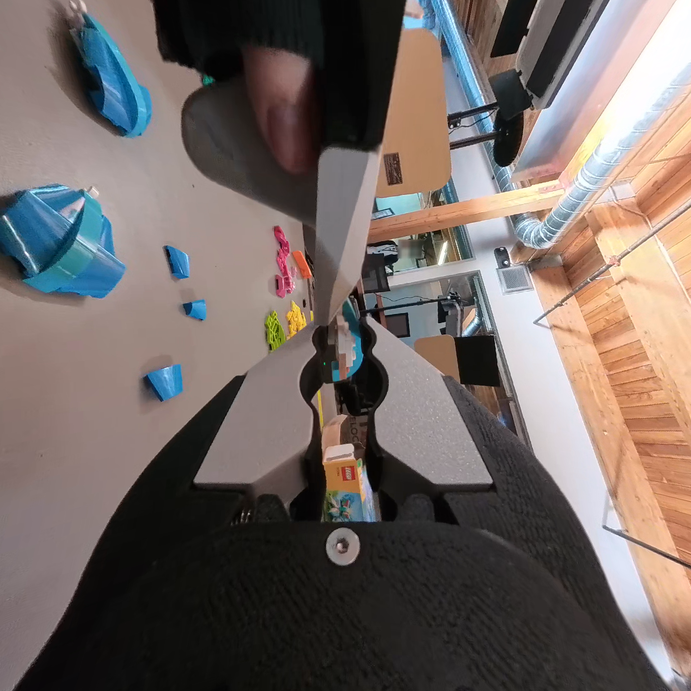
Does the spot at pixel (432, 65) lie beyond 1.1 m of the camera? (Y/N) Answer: N.
